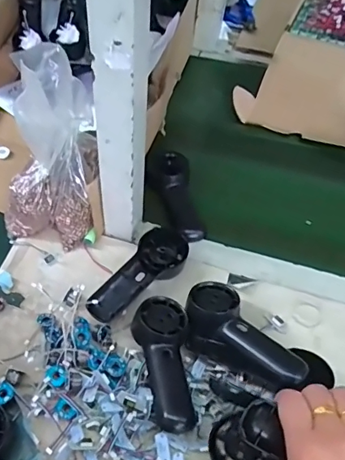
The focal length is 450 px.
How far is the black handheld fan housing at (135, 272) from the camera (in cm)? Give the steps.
Opposite edges: (179, 232), (101, 323)
Real span ≈ 14.5 cm
Span in the image = √((179 - 101)² + (323 - 232)²) = 120 px
Distance from the camera = focal length · real span / span in the image = 450 · 14.5 / 120 = 54.4 cm
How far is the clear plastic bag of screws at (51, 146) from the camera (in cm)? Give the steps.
Opposite edges: (47, 42), (39, 234)
Real span ≈ 22.9 cm
Span in the image = √((47 - 39)² + (234 - 42)²) = 192 px
Distance from the camera = focal length · real span / span in the image = 450 · 22.9 / 192 = 53.7 cm
